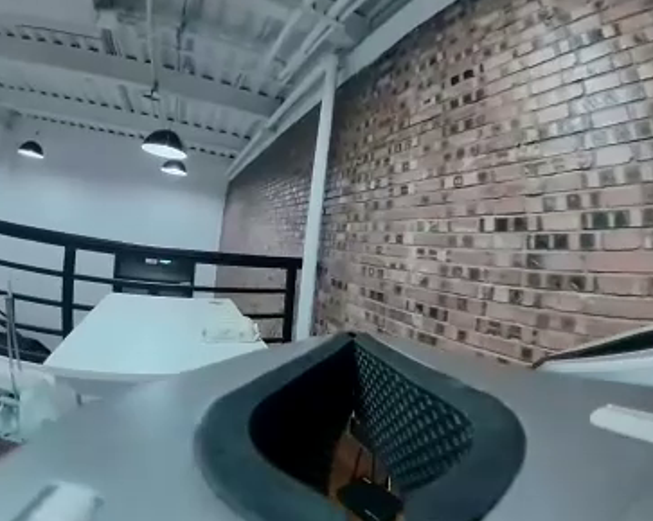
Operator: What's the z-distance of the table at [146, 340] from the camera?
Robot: around 80 centimeters
